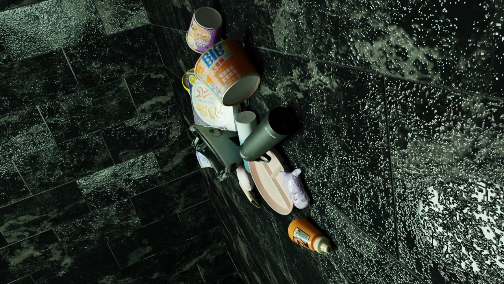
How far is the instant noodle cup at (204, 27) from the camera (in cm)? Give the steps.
Edge pixels: (202, 6), (202, 53)
Actual span ≈ 13.5 cm
Span in the image = 53 - 6 = 47 px
Focal length ≈ 360 px
Distance = focal length · actual span / span in the image = 360 · 13.5 / 47 = 103.4 cm
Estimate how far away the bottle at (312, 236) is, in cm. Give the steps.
Edge pixels: (291, 221), (328, 253)
Actual span ≈ 12.4 cm
Span in the image = √((328 - 291)² + (253 - 221)²) = 49 px
Distance = focal length · actual span / span in the image = 360 · 12.4 / 49 = 91.1 cm
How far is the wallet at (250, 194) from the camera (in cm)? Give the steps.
Edge pixels: (239, 182), (254, 206)
Actual span ≈ 11.7 cm
Span in the image = √((254 - 239)² + (206 - 182)²) = 28 px
Distance = focal length · actual span / span in the image = 360 · 11.7 / 28 = 150.4 cm
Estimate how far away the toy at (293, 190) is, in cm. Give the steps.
Edge pixels: (293, 170), (303, 208)
Actual span ≈ 10.0 cm
Span in the image = √((303 - 293)² + (208 - 170)²) = 39 px
Distance = focal length · actual span / span in the image = 360 · 10.0 / 39 = 92.3 cm
